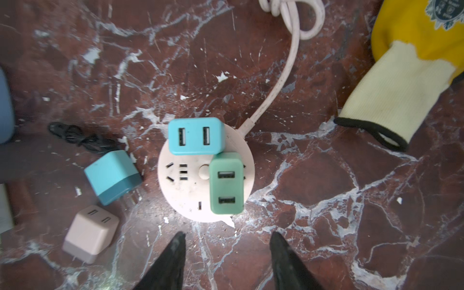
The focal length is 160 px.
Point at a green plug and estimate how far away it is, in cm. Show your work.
Location: (227, 183)
Opposite edges: (209, 183), (243, 183)
Size in the image = 243 - 209 = 34 px
Actual size ≈ 2.6 cm
Depth = focal length × actual size / size in the image = 160 × 2.6 / 34 = 12.2 cm
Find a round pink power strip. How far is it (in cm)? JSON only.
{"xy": [191, 196], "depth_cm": 17.1}
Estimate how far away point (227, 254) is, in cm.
20.4
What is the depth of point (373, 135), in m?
0.163
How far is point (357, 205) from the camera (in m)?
0.192
